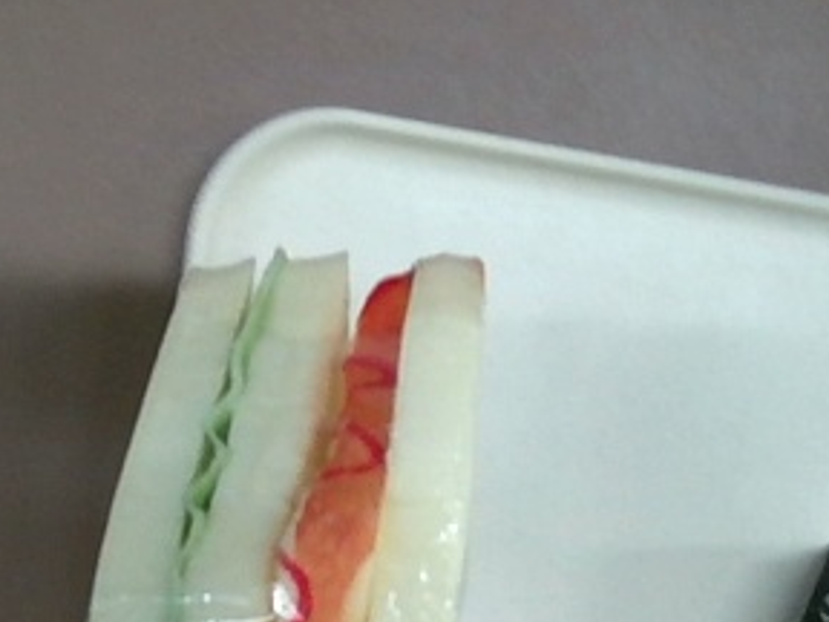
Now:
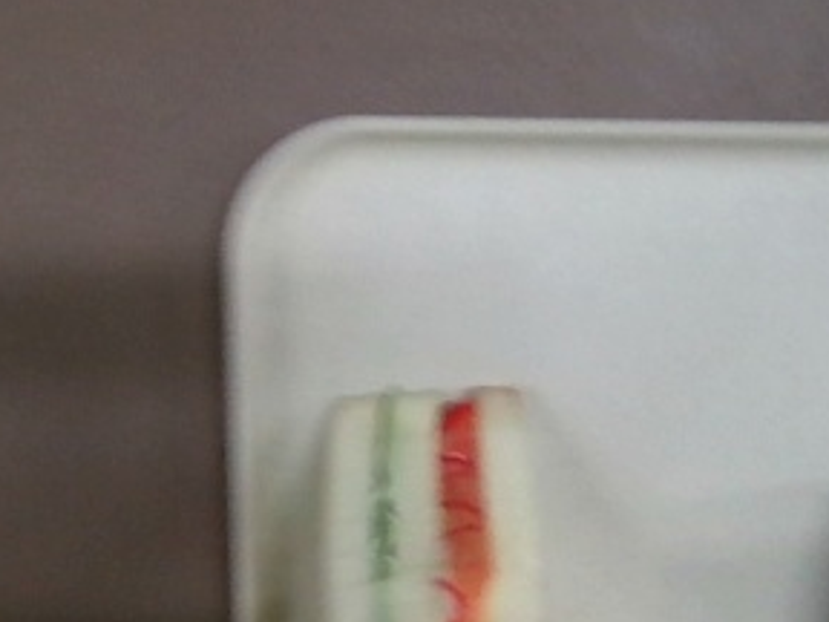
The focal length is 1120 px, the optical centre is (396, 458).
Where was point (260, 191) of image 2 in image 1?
[236, 170]
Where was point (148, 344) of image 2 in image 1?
[94, 309]
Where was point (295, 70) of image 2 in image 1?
[287, 53]
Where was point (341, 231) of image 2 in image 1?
[310, 224]
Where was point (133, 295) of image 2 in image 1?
[86, 256]
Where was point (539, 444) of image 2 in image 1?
[480, 470]
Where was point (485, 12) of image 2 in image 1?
[486, 28]
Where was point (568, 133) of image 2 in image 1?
[552, 161]
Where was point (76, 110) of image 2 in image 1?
[55, 57]
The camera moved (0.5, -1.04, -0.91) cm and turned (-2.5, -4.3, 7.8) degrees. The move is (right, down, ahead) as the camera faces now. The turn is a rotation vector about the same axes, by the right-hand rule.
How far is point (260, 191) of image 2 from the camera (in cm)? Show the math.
Match in image 1: (236, 170)
Lens distortion: small
With the camera's turn undone = (236, 170) rotated by (2.5, 4.3, -7.8) degrees = (278, 139)
Disparity in y = 139 − 191 = -52 px
Pixels from centre = 139 − 458 = -319 px
Depth = (focal length × move down − pixels from centre × move ahead) ÷ disparity = (1120 × (-1.04) − (-319) × (-0.91)) ÷ (-52) = (-1164.8 − 290.29) ÷ (-52) = -1455.09 ÷ (-52) = 28.0 cm
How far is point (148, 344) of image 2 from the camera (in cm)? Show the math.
Match in image 1: (94, 309)
Lens distortion: small
With the camera's turn undone = (94, 309) rotated by (2.5, 4.3, -7.8) degrees = (160, 299)
Disparity in y = 299 − 344 = -45 px
Pixels from centre = 299 − 458 = -159 px
Depth = (focal length × move down − pixels from centre × move ahead) ÷ disparity = (1120 × (-1.04) − (-159) × (-0.91)) ÷ (-45) = (-1164.8 − 144.69) ÷ (-45) = -1309.49 ÷ (-45) = 29.1 cm
